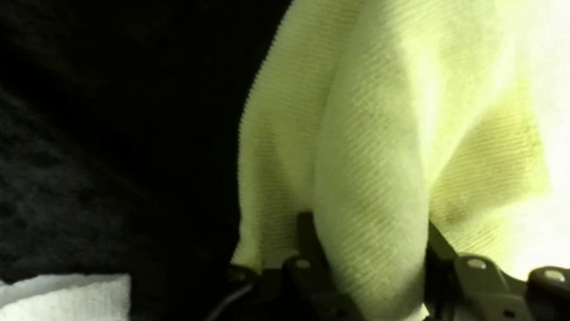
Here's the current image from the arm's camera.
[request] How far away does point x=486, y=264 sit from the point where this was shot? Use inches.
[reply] 4.9 inches.
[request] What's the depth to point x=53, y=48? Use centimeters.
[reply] 13.9 centimeters.
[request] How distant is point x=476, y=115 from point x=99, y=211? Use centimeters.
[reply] 13.2 centimeters.
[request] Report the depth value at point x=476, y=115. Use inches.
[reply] 5.9 inches.
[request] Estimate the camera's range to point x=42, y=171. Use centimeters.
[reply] 14.5 centimeters.
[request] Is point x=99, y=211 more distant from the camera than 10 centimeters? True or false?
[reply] True.
